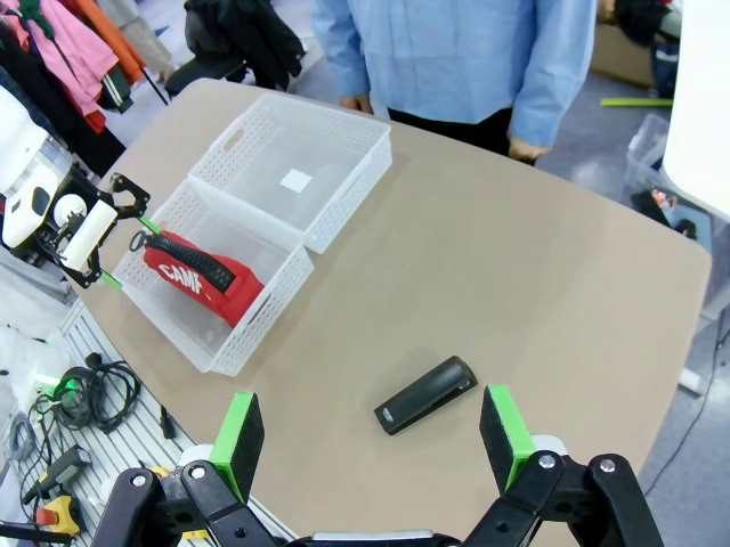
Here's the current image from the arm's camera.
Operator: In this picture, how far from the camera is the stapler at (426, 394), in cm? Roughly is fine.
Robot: The stapler at (426, 394) lies at roughly 42 cm from the camera.
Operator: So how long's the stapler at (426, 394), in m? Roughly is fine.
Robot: The length of the stapler at (426, 394) is about 0.12 m.
